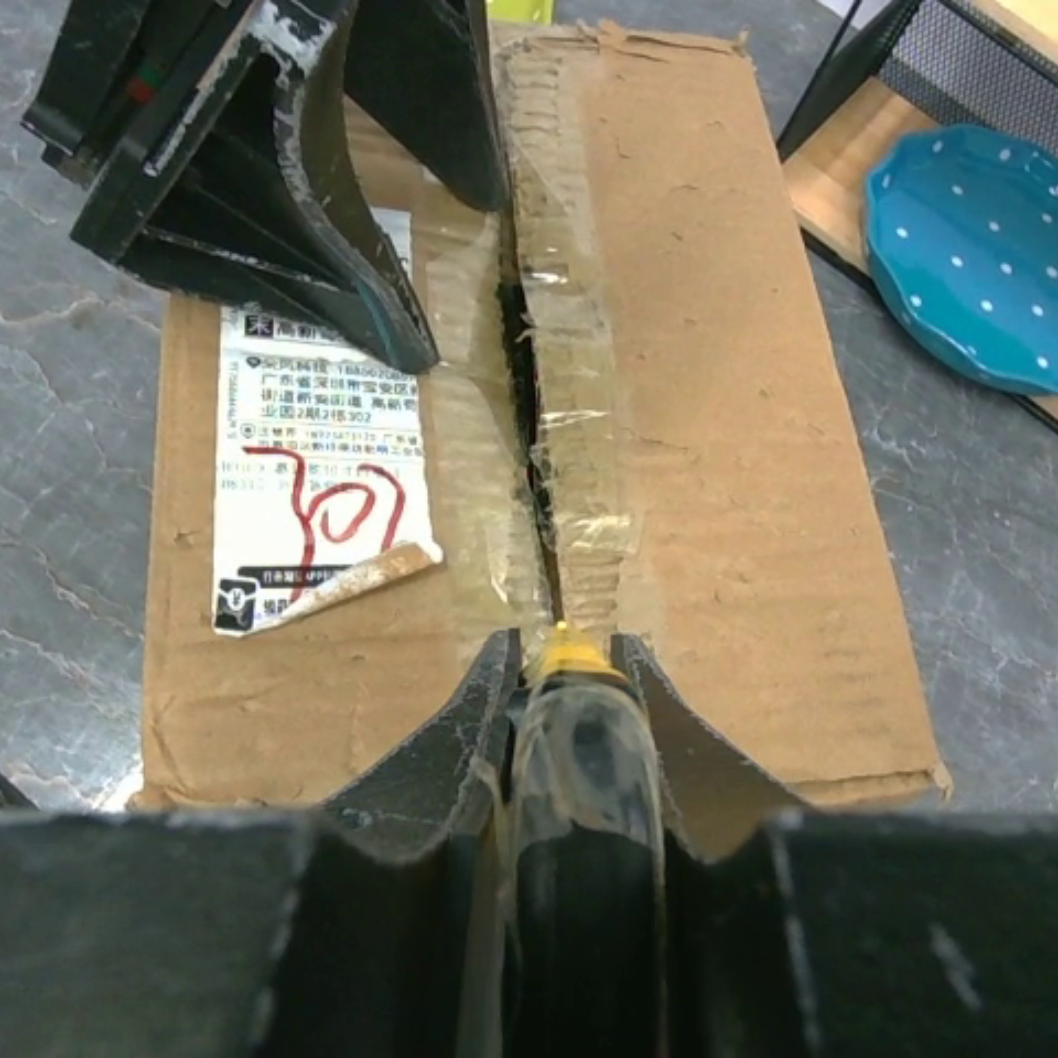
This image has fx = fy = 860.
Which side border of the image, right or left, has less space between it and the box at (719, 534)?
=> Right.
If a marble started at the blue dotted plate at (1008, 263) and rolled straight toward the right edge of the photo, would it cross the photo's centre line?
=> No.
